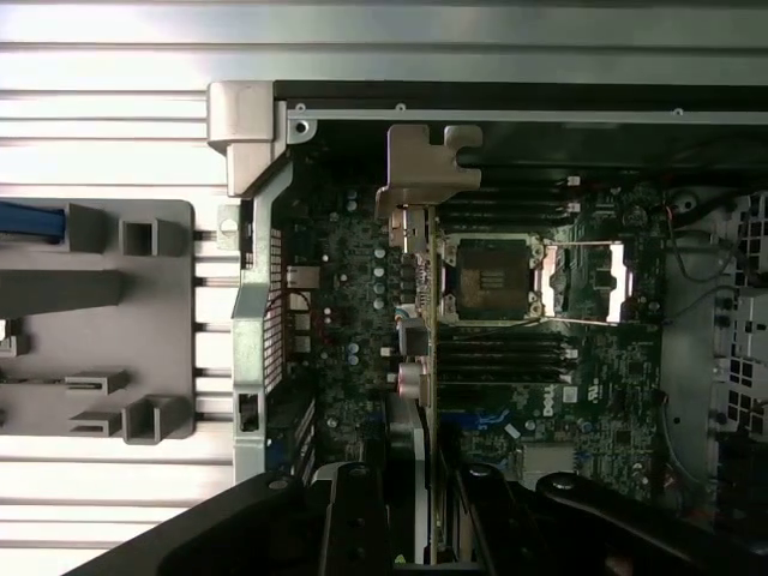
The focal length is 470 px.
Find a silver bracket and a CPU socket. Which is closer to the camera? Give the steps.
Silver bracket: pixel (246, 120), depth: about 23.4 cm
CPU socket: pixel (492, 270), depth: about 38.3 cm
Depths: 23.4 < 38.3
Closer to the camera: silver bracket
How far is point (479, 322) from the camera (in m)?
0.39
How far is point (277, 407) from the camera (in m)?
0.32
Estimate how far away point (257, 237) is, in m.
0.25
